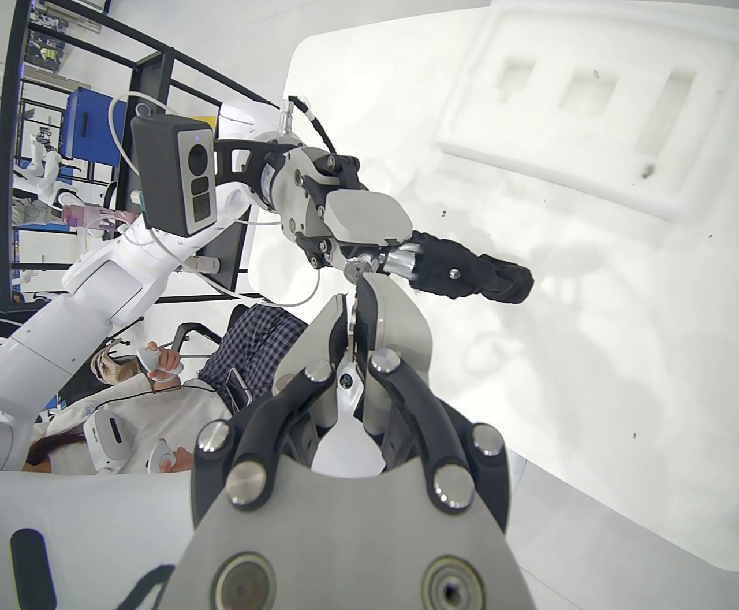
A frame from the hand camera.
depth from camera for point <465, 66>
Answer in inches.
Approx. 14.7 inches.

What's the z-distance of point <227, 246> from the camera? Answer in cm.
Approx. 117.6 centimeters.

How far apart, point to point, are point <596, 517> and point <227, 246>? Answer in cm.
Approx. 164.9 centimeters.

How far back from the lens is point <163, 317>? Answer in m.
Approx. 2.655 meters.

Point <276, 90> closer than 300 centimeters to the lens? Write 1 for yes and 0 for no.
1

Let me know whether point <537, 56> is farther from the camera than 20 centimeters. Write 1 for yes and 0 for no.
1

